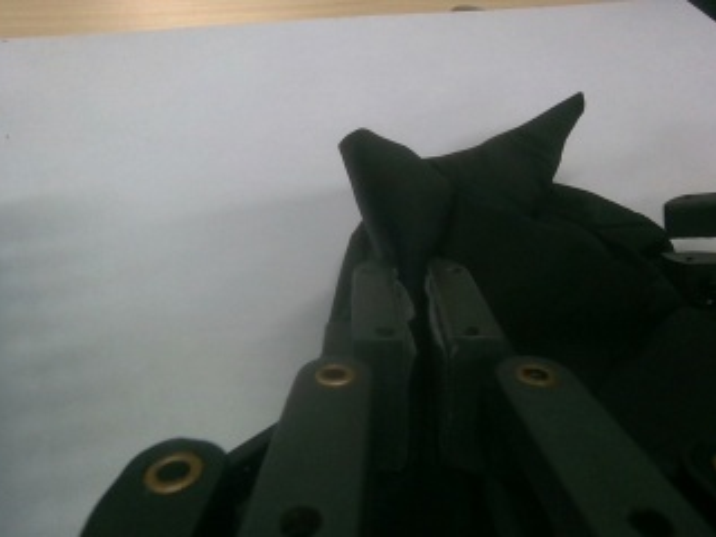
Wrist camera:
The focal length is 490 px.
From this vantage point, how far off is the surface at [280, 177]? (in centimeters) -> Estimated at 24.5cm.
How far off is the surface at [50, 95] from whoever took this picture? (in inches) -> The camera is 9.7in from the surface at [50, 95].
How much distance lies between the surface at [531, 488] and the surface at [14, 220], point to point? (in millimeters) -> My estimate is 223mm.
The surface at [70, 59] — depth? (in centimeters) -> The camera is 26.5cm from the surface at [70, 59].
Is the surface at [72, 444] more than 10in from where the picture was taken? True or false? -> False
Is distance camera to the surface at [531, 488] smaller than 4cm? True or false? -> False
